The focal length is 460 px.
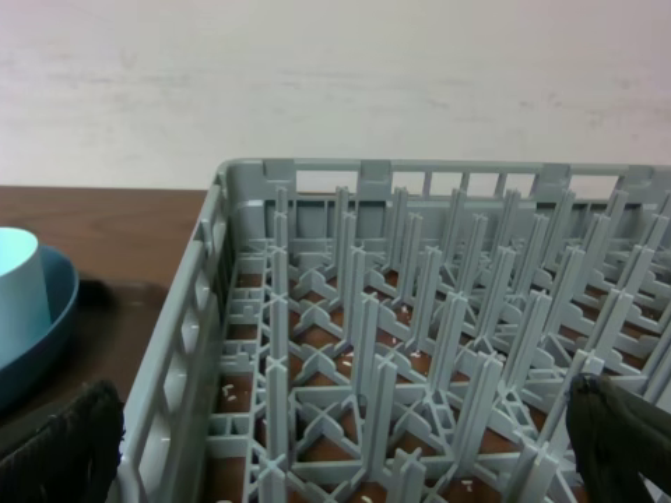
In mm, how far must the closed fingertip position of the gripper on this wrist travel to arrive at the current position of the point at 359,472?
181

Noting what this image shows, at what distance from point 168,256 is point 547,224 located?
36.9 centimetres

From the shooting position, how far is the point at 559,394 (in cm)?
29.8

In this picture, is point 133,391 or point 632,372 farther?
point 632,372

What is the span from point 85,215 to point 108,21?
8.69 inches

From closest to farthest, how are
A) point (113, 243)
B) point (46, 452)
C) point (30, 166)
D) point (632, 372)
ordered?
point (46, 452) → point (632, 372) → point (113, 243) → point (30, 166)

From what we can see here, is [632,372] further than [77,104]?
No

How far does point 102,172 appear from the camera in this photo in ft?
1.93

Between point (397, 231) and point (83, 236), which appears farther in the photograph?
point (83, 236)

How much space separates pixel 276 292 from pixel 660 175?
0.40 metres

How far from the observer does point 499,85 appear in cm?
55.3

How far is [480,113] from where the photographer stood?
57.0 cm

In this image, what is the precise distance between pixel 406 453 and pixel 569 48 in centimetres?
50.7

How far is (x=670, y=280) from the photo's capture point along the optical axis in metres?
0.44

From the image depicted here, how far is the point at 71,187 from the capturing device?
0.60 metres

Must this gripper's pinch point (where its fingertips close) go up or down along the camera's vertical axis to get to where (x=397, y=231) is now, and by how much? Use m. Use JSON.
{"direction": "up", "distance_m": 0.054}

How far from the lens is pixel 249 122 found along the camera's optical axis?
56.5 cm

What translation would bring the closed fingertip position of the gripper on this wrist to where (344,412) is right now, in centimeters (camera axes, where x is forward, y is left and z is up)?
(19.8, -0.6, -7.0)

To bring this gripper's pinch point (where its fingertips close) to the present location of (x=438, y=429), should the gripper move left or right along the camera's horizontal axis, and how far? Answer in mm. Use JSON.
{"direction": "right", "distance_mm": 63}

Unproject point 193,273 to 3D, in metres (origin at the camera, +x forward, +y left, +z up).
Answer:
(0.269, 0.084, -0.013)

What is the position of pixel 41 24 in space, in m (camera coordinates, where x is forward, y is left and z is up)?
(0.499, 0.328, 0.254)

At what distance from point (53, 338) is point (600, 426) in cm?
32.1

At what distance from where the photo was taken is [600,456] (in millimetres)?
85

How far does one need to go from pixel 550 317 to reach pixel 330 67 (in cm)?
36.8

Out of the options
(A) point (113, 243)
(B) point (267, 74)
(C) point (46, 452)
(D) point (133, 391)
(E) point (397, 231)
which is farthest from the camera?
(B) point (267, 74)

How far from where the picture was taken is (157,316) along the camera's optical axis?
382mm

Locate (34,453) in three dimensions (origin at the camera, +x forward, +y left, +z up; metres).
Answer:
(0.069, 0.046, -0.031)
